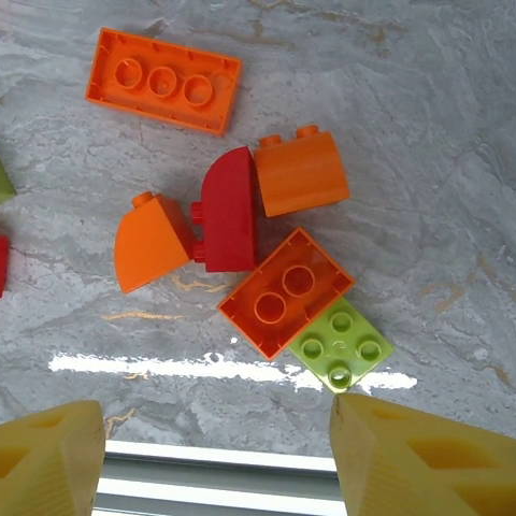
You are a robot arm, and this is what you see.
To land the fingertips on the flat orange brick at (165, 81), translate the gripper 2.1 cm left, 6.4 cm up and 12.8 cm forward.
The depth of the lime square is 17.0 cm.
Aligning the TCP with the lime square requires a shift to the right.
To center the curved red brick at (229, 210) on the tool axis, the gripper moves 0.6 cm right and 2.0 cm up.
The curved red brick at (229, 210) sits 16.1 cm from the camera.
